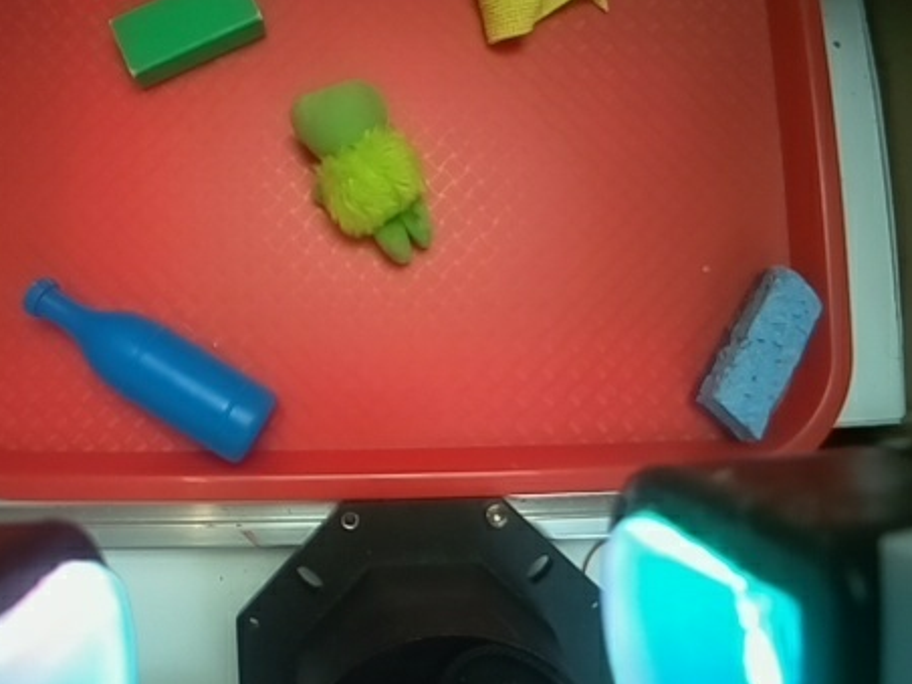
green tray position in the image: green tray not found
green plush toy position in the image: 362,170
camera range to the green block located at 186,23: 280 mm
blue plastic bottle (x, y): 154,370
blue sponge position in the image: 763,352
